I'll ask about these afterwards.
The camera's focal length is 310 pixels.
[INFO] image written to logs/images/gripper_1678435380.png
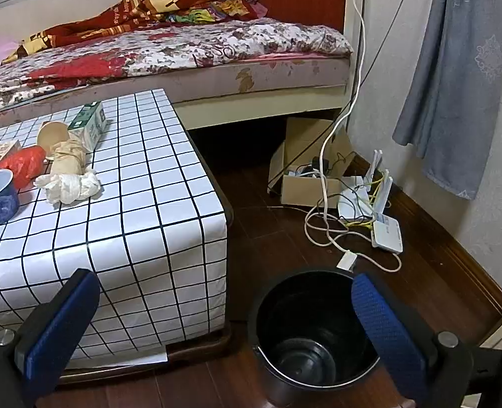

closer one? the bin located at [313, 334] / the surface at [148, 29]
It looks like the bin located at [313, 334] is nearer.

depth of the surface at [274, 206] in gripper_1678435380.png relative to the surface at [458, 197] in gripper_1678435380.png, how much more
About 27.2 cm.

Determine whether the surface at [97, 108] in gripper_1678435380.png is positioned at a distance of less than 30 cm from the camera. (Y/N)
N.

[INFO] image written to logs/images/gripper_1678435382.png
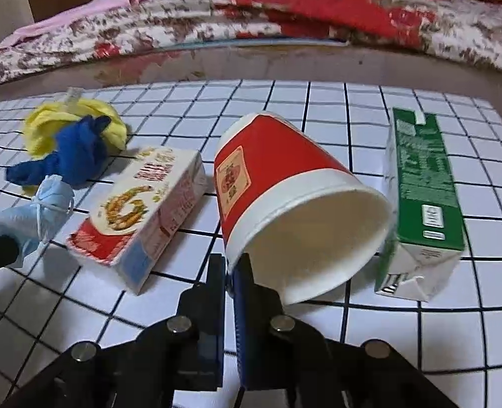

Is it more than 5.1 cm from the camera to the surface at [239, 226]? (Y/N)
Y.

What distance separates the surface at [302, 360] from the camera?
It's about 6.7 cm away.

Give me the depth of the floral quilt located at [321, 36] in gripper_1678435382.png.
Maybe 37.6 cm.

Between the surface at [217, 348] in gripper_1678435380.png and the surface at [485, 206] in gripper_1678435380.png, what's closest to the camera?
The surface at [217, 348] in gripper_1678435380.png is closer to the camera.

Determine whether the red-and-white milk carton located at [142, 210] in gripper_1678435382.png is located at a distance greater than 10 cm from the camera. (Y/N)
Y.

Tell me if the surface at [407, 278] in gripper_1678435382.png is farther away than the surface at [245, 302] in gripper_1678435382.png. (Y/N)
Y.

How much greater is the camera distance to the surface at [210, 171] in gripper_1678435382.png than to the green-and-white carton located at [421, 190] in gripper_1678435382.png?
Estimated 11.2 cm.

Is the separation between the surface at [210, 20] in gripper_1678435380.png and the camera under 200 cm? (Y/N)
Y.

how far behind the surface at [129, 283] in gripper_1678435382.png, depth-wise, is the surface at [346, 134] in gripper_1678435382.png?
Depth difference is 10.6 cm.

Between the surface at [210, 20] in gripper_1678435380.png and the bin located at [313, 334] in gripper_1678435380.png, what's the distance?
I get 144.0 cm.

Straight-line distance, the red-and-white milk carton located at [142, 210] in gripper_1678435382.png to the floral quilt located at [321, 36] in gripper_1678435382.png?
Straight line: 35.2 cm.

